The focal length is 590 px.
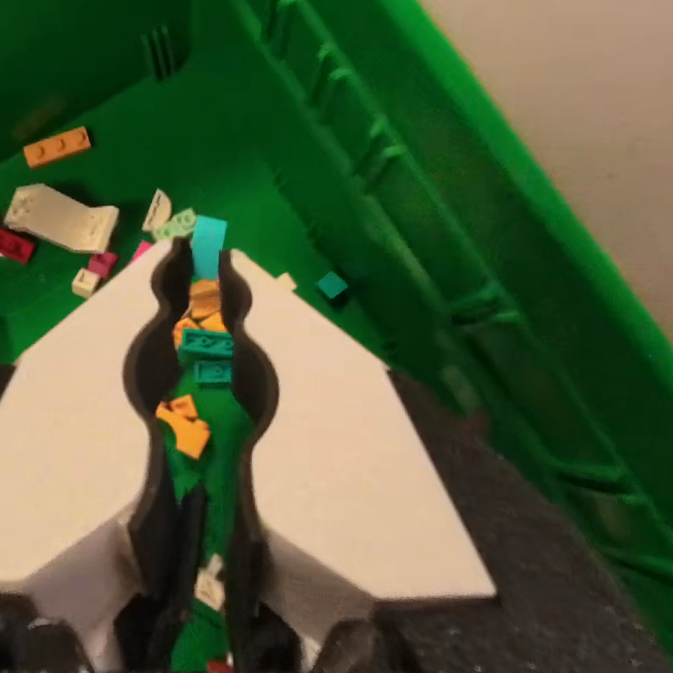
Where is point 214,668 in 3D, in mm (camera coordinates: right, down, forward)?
(-41, 108, 191)

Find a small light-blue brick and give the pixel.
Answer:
[208, 242]

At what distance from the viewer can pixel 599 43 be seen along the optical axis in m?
0.248

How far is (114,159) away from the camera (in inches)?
8.02

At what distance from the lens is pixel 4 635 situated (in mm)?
55

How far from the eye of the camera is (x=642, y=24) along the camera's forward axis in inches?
9.91

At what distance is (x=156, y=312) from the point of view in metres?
0.103

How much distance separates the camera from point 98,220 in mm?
187

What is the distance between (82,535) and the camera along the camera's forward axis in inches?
2.54

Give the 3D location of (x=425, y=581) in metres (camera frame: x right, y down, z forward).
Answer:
(0.009, 0.027, 0.070)

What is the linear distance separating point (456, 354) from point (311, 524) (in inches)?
4.35

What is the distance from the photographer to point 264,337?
102mm
